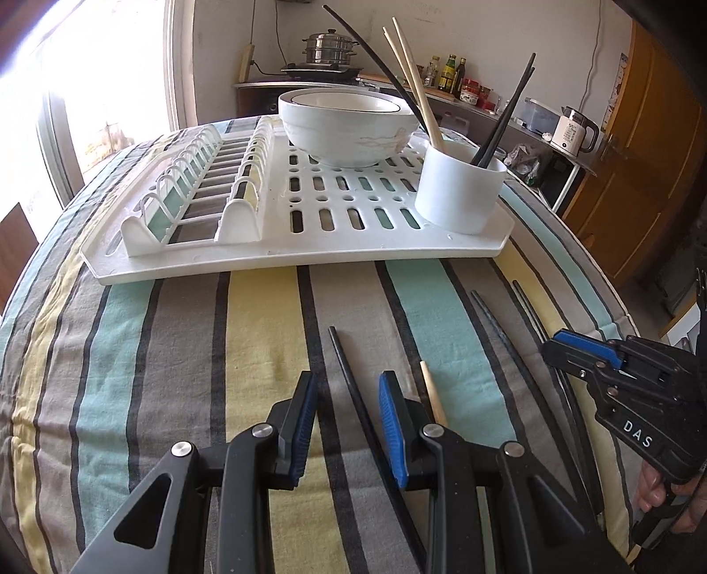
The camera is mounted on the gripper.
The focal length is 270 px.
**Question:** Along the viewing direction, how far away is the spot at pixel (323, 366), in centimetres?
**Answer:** 13.7

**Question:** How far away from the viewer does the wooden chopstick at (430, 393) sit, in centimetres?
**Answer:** 13.1

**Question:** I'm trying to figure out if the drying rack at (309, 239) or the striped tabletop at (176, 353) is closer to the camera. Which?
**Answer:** striped tabletop

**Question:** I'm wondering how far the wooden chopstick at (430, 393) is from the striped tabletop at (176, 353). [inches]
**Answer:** 5.5

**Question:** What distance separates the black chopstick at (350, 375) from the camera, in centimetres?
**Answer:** 13.5

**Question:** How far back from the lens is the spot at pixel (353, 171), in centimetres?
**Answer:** 26.3

